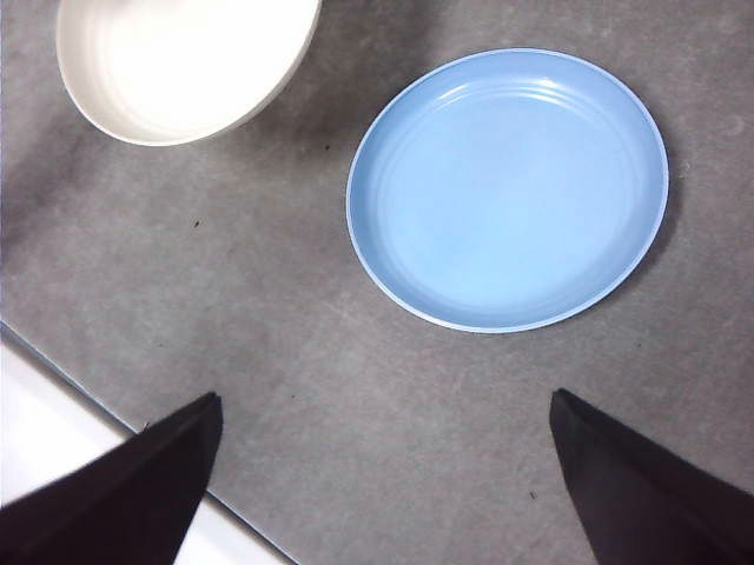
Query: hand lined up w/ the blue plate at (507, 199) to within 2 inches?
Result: no
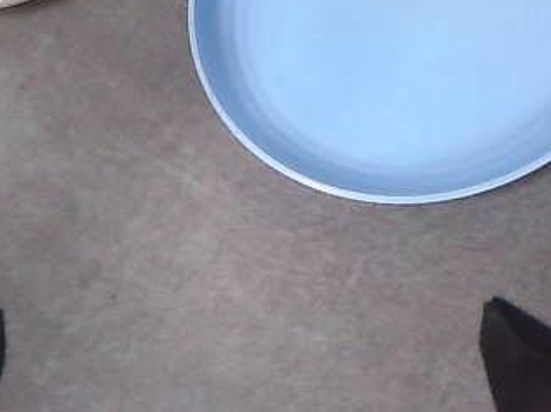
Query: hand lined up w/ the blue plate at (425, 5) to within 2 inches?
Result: no
